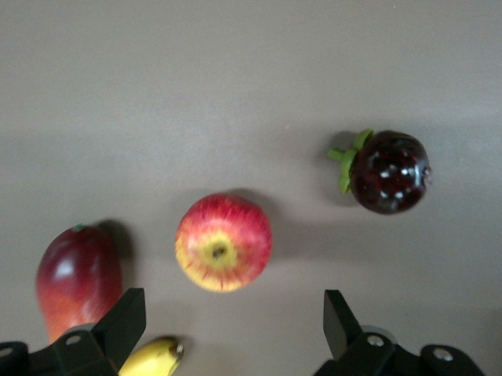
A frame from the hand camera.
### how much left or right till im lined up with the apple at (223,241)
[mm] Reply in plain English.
With respect to the gripper tips, the lateral displacement of the apple at (223,241) is 11 mm to the left.

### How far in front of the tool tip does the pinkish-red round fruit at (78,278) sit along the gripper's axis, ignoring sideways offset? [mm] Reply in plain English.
Measured along the approach axis, the fingertips are short of the pinkish-red round fruit at (78,278) by 75 mm.

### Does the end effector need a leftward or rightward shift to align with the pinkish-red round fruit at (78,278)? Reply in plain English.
In the photo, the pinkish-red round fruit at (78,278) is found to the left of the gripper.

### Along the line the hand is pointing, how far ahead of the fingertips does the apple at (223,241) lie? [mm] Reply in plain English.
The forward offset of the apple at (223,241) from the gripper's fingertips along the approach axis is 54 mm.

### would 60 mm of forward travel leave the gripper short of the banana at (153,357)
yes

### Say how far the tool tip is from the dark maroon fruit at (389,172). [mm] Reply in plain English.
The separation between the fingertips and the dark maroon fruit at (389,172) measures 135 mm.

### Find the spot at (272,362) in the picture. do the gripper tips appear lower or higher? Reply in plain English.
In the picture, the gripper tips appear higher than the spot at (272,362).

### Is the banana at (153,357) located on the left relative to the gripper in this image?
yes

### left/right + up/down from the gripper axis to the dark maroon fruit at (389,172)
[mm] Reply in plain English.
To line the gripper up with the dark maroon fruit at (389,172) in its own frame, it should move 104 mm to the right and 71 mm up.

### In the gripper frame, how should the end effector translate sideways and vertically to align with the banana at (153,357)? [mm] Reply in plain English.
The sideways and vertical offset from the gripper's axis to the banana at (153,357) is 81 mm to the left and 99 mm down.

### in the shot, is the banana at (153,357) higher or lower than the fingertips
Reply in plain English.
The banana at (153,357) is lower in the shot.

